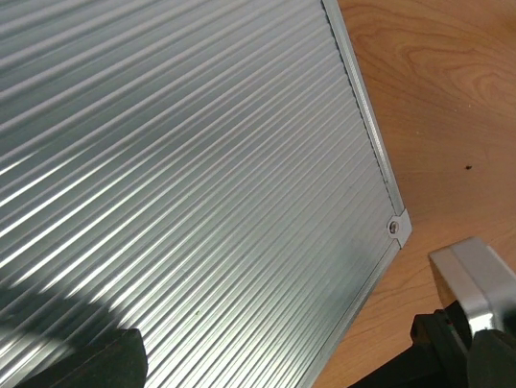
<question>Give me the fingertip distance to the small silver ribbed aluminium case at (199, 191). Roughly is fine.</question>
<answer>8 cm in a straight line.</answer>
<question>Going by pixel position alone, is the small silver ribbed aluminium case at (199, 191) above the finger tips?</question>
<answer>Yes.</answer>
